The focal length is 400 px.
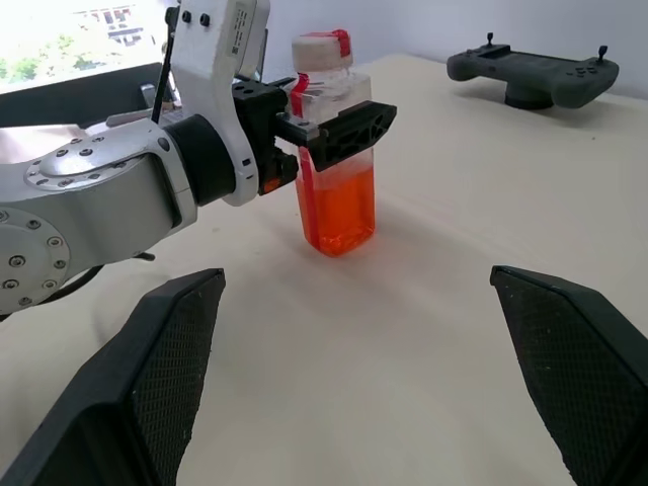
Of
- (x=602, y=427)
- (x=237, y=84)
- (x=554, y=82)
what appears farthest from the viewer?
(x=554, y=82)

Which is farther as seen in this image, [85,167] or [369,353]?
[369,353]

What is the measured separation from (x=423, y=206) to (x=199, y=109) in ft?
0.74

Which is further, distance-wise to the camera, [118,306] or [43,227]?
[118,306]

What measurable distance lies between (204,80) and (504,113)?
17.76 inches

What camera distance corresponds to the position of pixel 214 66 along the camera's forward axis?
0.583ft

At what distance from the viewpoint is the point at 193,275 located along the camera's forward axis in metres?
0.09

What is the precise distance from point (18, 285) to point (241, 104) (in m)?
0.13

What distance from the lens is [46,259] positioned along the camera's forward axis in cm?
17.3

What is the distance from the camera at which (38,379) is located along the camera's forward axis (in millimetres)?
256

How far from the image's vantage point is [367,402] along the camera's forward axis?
216 millimetres

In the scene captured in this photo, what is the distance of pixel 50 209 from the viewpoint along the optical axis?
168 millimetres

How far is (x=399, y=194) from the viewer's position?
383 millimetres

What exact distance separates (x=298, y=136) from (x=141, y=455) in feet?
0.56

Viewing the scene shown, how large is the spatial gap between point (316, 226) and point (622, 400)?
25.5cm

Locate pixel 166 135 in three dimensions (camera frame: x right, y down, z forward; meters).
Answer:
(-0.072, -0.050, 0.186)

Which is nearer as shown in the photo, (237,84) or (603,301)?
(603,301)

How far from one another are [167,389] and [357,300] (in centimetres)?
21.8

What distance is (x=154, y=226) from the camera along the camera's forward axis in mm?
193

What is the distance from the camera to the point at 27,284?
0.564 ft

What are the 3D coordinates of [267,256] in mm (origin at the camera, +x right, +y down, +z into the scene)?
(-43, 12, 329)

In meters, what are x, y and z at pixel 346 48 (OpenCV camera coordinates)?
(0.016, -0.119, 0.241)

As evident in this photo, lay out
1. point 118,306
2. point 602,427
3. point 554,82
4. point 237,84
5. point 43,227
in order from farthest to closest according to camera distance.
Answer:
1. point 554,82
2. point 118,306
3. point 237,84
4. point 43,227
5. point 602,427
